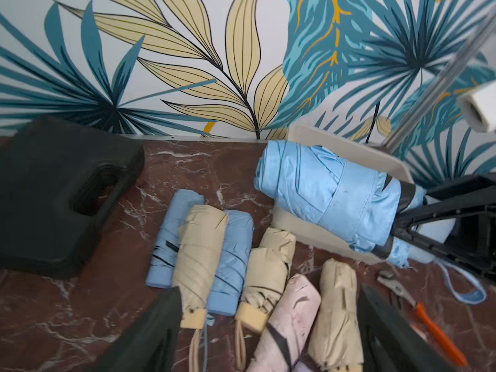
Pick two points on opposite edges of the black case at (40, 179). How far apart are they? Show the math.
Physical span ≈ 24.5 cm
Opposite edges: (23, 270), (52, 118)
Span in pixels = sqrt((52 - 23)^2 + (270 - 118)^2) = 155 px
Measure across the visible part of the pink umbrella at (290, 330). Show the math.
Physical span ≈ 6.6 cm
Opposite edges: (268, 320), (306, 338)
Span in pixels = sqrt((306 - 268)^2 + (338 - 320)^2) = 42 px
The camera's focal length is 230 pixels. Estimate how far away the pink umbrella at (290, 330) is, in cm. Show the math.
Depth = focal length * physical span / span in pixels = 230 * 6.6 / 42 = 36.1 cm
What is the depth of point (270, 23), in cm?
47.9
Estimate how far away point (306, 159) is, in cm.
20.0
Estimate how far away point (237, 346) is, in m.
0.34
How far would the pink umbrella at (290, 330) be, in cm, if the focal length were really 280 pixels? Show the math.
Depth = focal length * physical span / span in pixels = 280 * 6.6 / 42 = 44.0 cm
